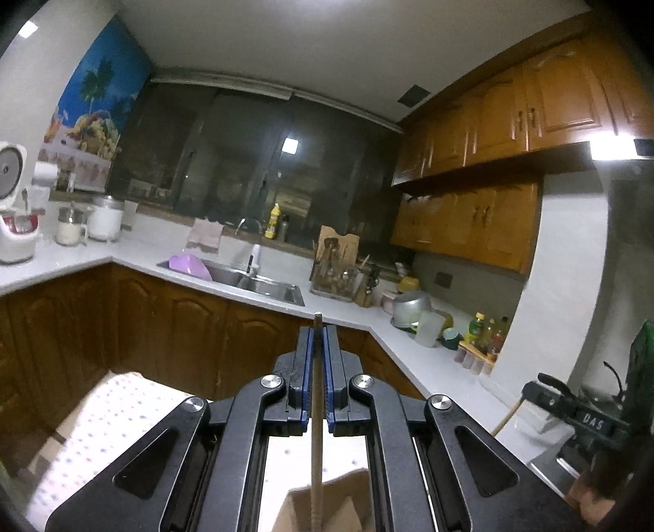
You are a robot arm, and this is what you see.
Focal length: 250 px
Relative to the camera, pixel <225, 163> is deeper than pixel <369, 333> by four hundred sixty-nine millimetres.
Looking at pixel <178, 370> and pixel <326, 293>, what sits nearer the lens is pixel <178, 370>.
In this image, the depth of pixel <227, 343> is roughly one thousand one hundred sixty-five millimetres.
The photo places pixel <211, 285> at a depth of one thousand one hundred thirty-six millimetres.
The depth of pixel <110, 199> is one thousand one hundred seventeen millimetres.
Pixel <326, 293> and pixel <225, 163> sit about one thousand two hundred twelve millimetres from each other.
